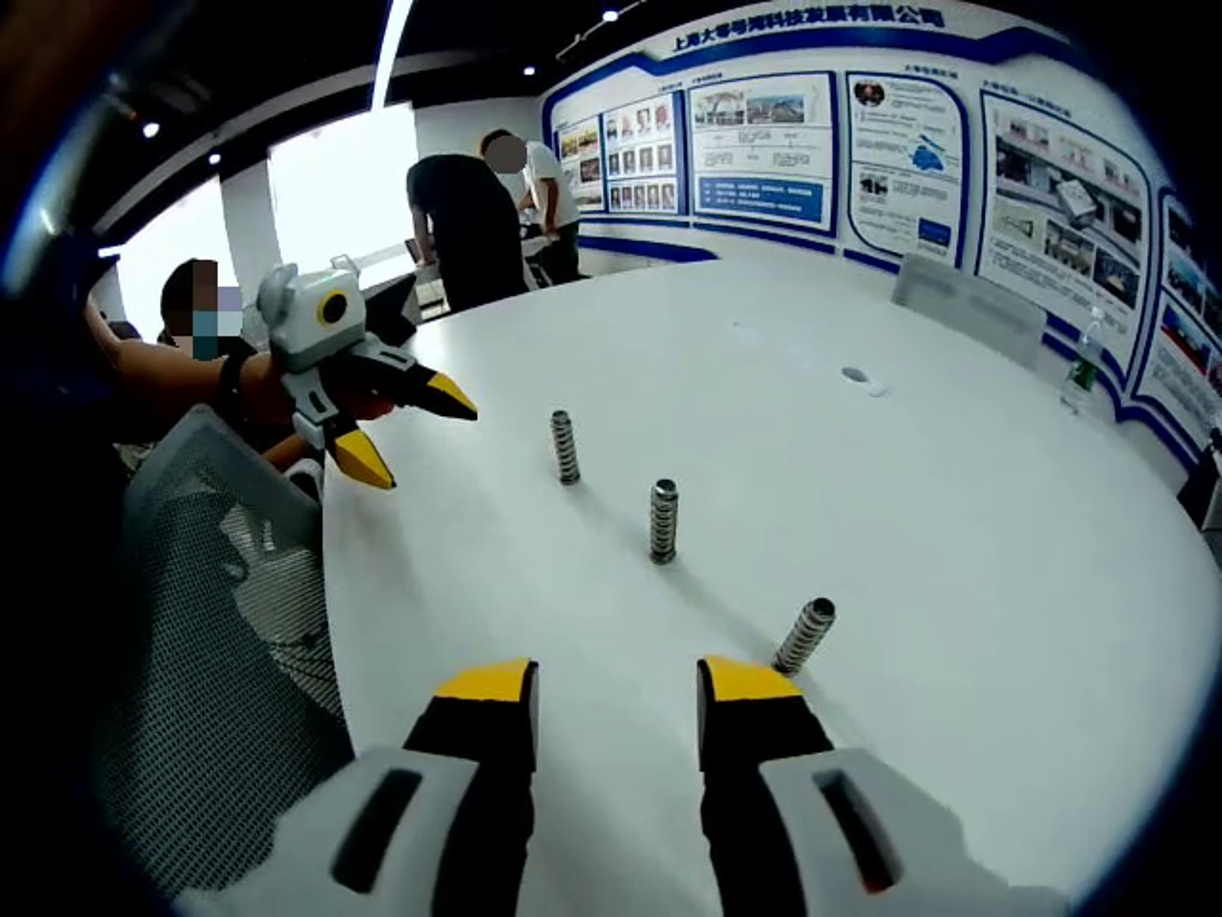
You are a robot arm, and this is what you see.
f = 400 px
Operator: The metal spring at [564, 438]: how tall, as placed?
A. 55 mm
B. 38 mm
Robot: A
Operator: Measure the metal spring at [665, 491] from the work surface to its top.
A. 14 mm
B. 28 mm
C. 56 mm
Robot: C
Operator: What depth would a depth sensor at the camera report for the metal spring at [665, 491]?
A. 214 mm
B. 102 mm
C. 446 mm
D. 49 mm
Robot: A
